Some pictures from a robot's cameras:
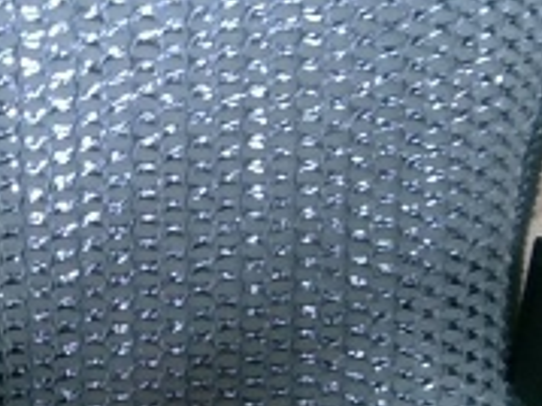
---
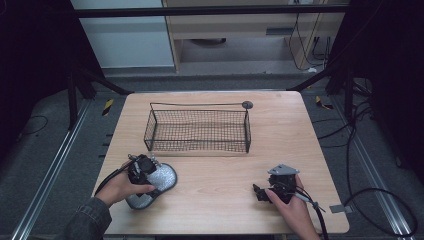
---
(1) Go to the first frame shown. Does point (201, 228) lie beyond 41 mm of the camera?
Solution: Yes
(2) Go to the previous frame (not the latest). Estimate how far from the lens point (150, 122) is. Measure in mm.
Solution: 77 mm
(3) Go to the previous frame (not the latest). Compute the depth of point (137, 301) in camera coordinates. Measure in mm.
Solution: 78 mm
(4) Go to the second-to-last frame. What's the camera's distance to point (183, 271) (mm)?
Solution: 79 mm
